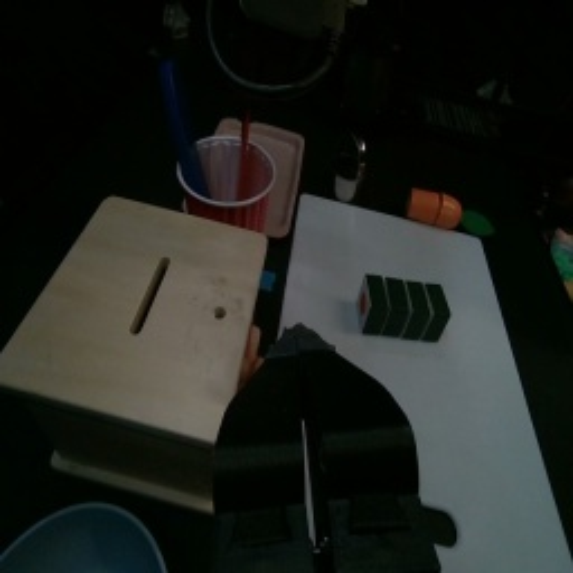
<question>How much farther from the viewer is the point at (448, 379) than the wooden box seen at (126, 316), in inches? Tell me briefly.</question>
<answer>Something like 5.7 inches.</answer>
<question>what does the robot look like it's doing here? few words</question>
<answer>Reaching toward items on a table</answer>
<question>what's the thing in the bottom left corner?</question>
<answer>A blue bowl</answer>
<question>Is the point at (251, 542) or the white board seen at (480, 437) the nearer one? Tell me briefly.</question>
<answer>That's the point at (251, 542).</answer>
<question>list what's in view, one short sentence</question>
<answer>A slotted wooden box, a red cup with straw-like items in it, a white board with a row of dark green blocks, an orange object, part of a blue bowl, and a black gripper.</answer>
